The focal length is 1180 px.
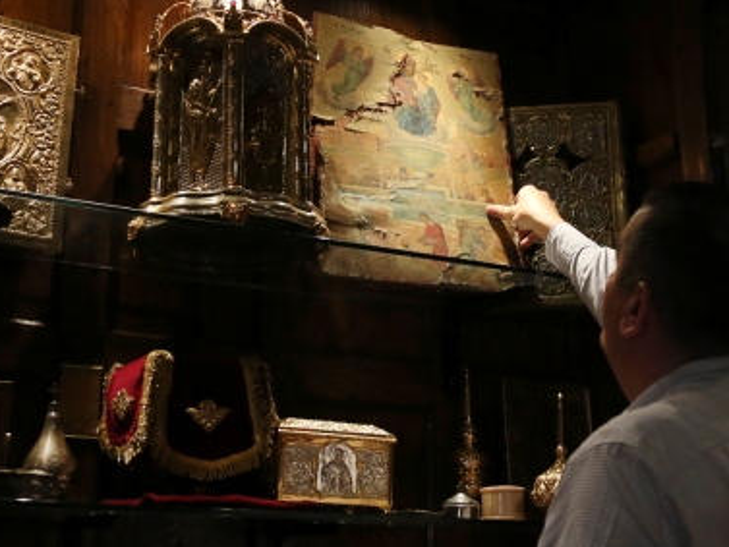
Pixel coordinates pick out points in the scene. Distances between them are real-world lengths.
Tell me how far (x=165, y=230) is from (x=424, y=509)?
2.97 feet

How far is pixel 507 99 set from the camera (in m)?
3.02

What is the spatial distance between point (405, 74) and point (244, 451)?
38.0 inches

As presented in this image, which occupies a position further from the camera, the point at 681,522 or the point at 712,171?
the point at 712,171

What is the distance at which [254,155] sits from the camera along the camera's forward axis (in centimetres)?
231

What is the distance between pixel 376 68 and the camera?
105 inches

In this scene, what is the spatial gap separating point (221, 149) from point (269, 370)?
1.50ft

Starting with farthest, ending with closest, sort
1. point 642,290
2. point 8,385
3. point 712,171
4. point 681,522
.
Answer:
point 712,171 → point 8,385 → point 642,290 → point 681,522

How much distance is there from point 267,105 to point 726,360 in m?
1.13

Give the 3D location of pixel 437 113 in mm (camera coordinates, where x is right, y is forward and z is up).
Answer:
(168, 2699, 368)

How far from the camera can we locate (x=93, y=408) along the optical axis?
2.29 m

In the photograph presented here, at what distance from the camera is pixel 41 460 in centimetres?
210

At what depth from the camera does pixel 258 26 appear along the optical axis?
2.36 m

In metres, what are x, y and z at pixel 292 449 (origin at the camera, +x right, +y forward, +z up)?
(-0.13, 2.23, -0.33)

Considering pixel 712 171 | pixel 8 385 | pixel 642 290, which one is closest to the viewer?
pixel 642 290

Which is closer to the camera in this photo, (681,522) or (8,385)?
(681,522)

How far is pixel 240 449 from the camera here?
7.33ft

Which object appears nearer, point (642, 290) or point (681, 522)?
point (681, 522)

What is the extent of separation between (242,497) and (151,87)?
91cm

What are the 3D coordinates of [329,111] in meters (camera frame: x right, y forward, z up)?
(-0.08, 2.57, 0.35)

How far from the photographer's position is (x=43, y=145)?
90.2 inches

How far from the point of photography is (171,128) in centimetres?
233

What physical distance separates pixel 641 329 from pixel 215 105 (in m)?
1.03
